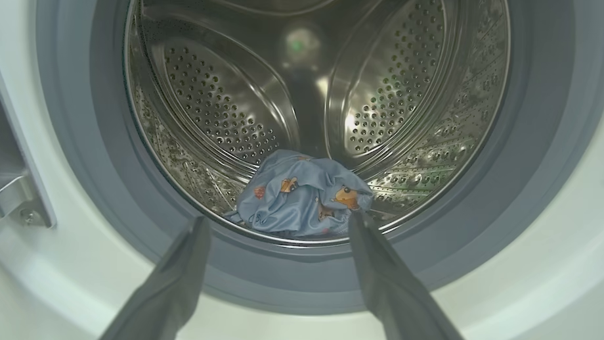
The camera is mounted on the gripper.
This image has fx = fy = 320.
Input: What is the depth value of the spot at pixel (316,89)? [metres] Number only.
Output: 0.487
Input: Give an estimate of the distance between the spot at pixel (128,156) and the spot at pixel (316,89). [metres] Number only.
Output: 0.331
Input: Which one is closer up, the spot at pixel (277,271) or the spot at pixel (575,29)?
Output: spot at pixel (575,29)
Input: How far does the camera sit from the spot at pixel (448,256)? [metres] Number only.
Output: 0.247
